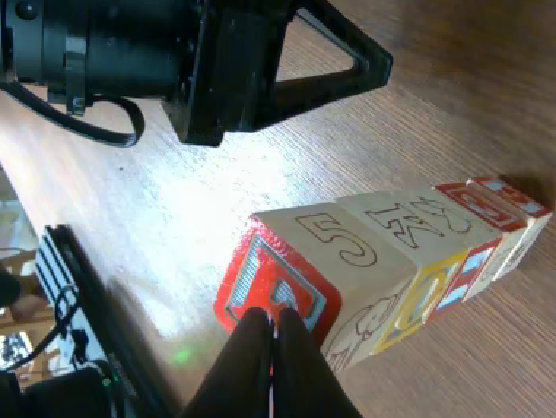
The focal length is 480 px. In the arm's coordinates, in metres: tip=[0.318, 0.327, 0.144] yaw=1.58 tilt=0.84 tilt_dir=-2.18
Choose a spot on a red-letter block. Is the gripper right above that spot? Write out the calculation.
Red-letter block: at (313, 266)
Spot straight below the gripper: (506, 242)
Gap right in the picture ≈ 0.004 m
Gap up in the picture ≈ 0.012 m, after correcting for the viewing angle (in raw pixels, the point is below the landing spot)
Picture right, in the arm's axes = (cos(yaw), sin(yaw)) = (cos(1.58), sin(1.58)) = (-0.009, 1.000)
Picture up, in the arm's axes = (-sin(yaw), cos(yaw)) = (-1.000, -0.009)
Move = gap right × picture right + gap up × picture up = 0.004 × (-0.009, 1.000) + 0.012 × (-1.000, -0.009) = (-0.012, 0.004) m
Target = tip + move = (0.318, 0.327) + (-0.012, 0.004) = (0.306, 0.331) m
Distance to move = √((-0.012)² + 0.004²) = 0.013 m
Lined up (within 0.02 m)? 0.013 < 0.02, so yes
